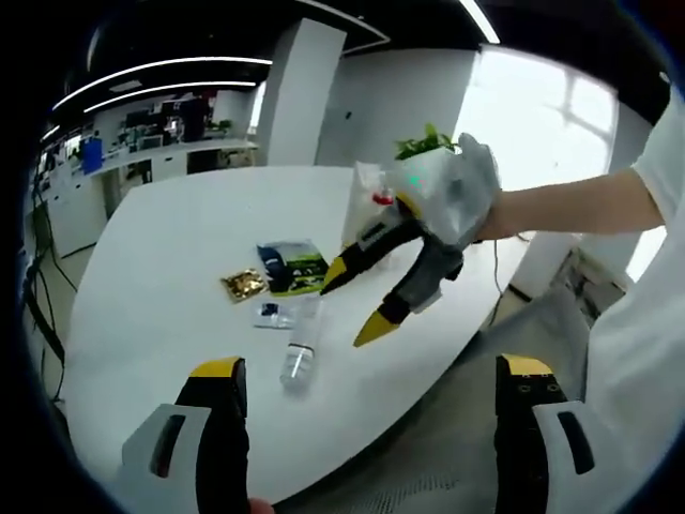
- From the camera's point of view, is pixel (189, 207) or pixel (545, 157) farther away?
- pixel (545, 157)
- What distance is pixel (390, 411) from the camera at?
- 20.5 centimeters
- Camera-to-pixel (466, 282) range?
- 47.1 centimeters
- Range to pixel (315, 301)?
- 28.7 centimeters
- What's the depth of pixel (289, 407) in this frame?
- 18.5 centimeters
- what is distance of pixel (218, 140) to the camera
- 222.0 centimeters
- Could you work out the distance between pixel (315, 301) and pixel (390, 411)?
- 16.4 centimeters
